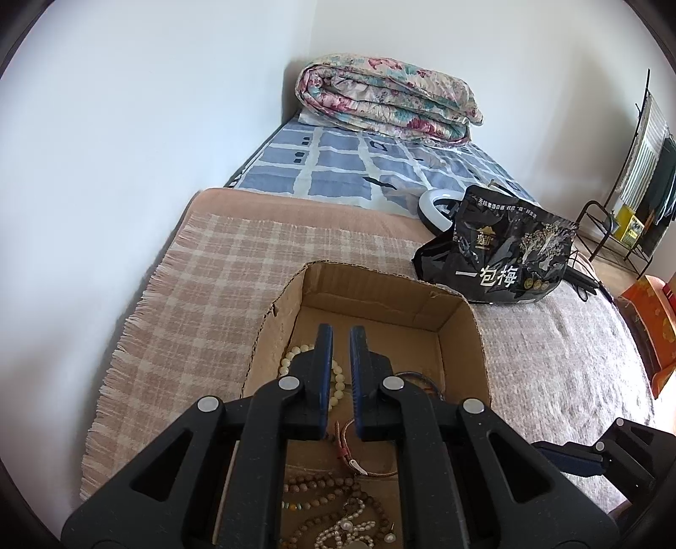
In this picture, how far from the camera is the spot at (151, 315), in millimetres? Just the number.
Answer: 217
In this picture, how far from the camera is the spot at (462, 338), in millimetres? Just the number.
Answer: 219
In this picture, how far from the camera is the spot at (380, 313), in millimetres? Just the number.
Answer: 260
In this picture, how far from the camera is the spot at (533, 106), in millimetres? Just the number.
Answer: 1062
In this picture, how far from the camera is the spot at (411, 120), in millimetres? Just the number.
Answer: 858
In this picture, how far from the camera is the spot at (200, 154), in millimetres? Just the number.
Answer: 351
